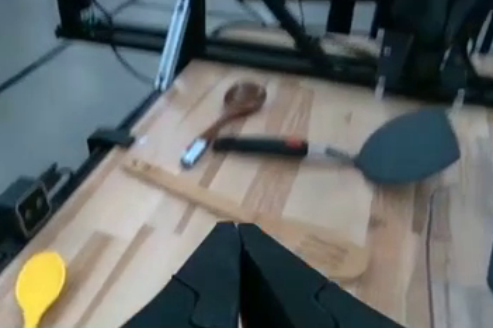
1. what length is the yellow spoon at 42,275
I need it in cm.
6.4
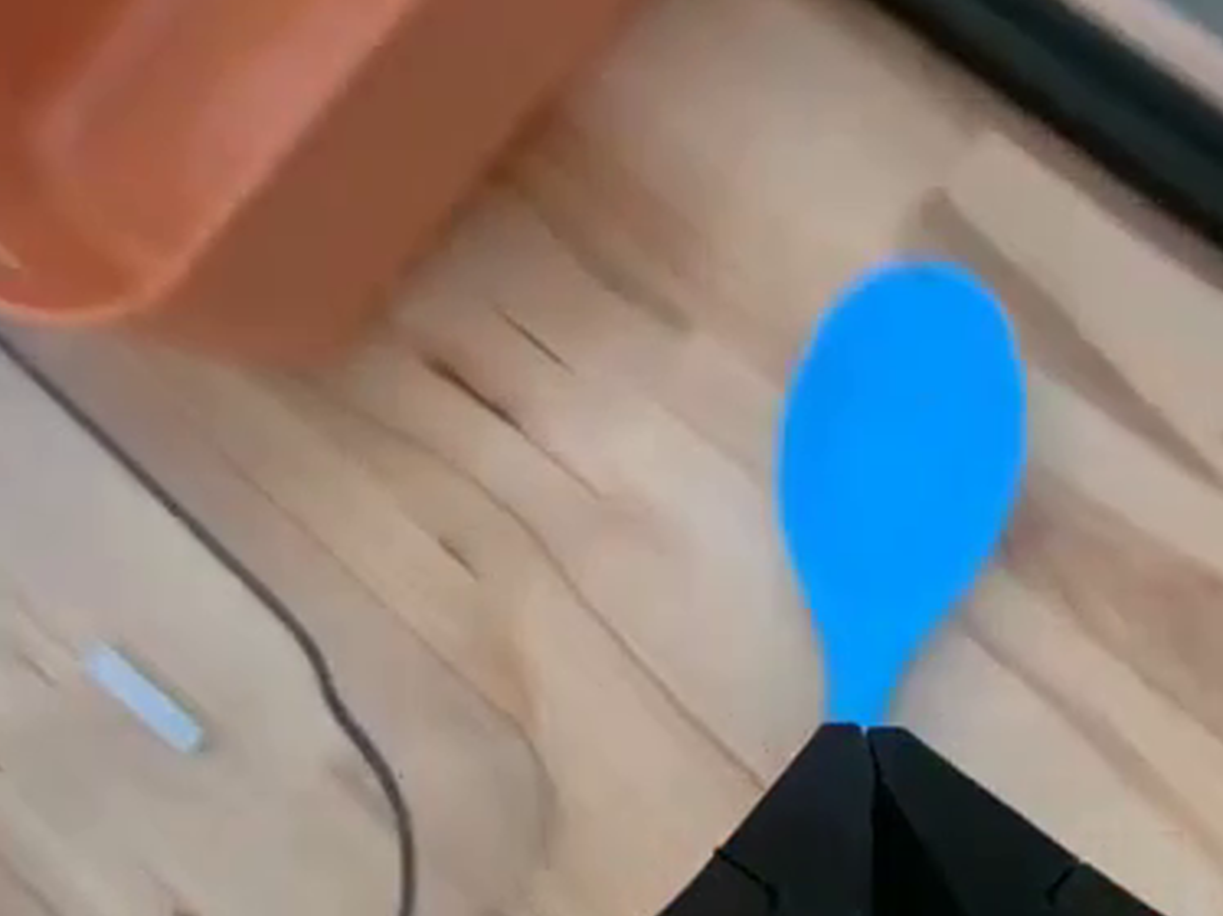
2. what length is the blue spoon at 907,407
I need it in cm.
10.1
